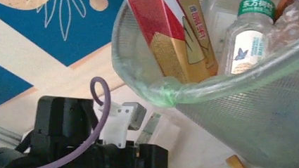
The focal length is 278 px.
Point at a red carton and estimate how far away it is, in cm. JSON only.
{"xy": [171, 20], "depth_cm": 28.5}
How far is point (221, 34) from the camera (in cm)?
34.9
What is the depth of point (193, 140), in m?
0.529
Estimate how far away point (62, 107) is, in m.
0.352
